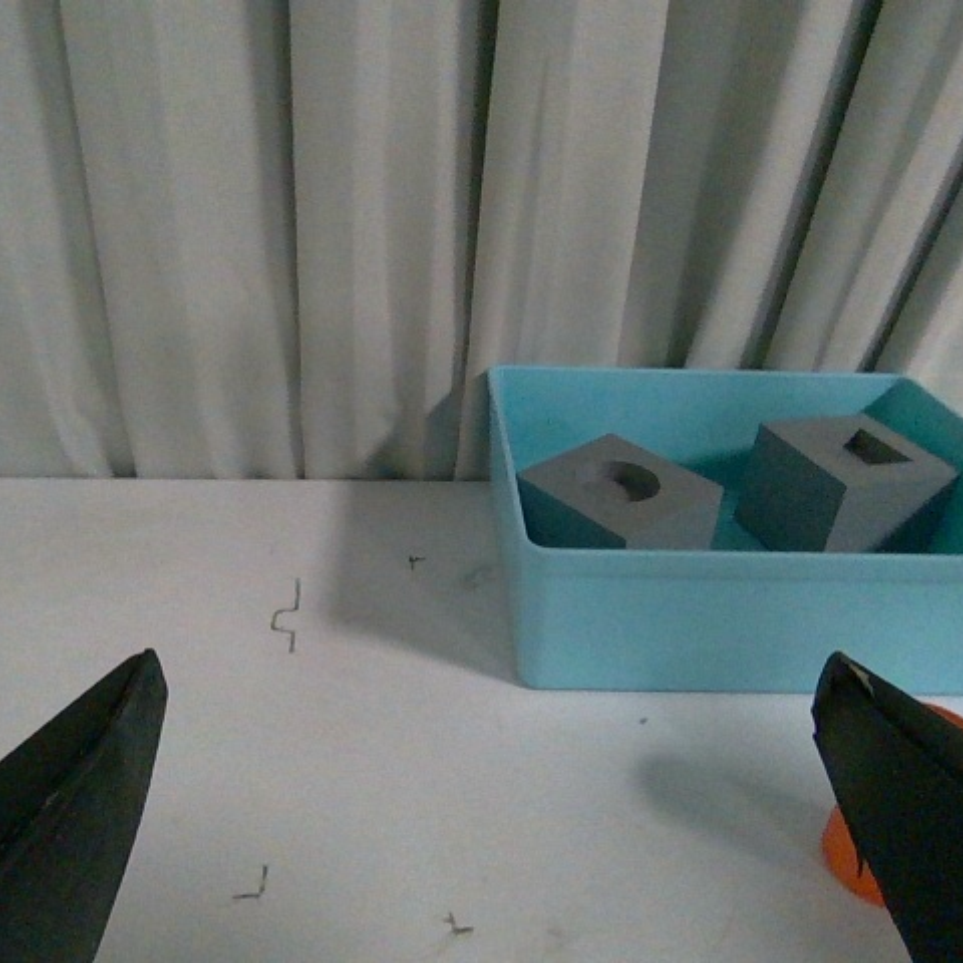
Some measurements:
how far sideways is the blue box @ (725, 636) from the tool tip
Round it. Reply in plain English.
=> Roughly 0.17 meters right for the blue box @ (725, 636).
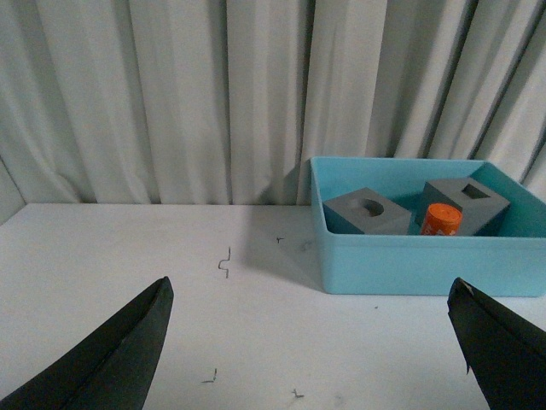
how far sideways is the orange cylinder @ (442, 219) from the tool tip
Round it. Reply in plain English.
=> Roughly 0.22 meters right for the orange cylinder @ (442, 219).
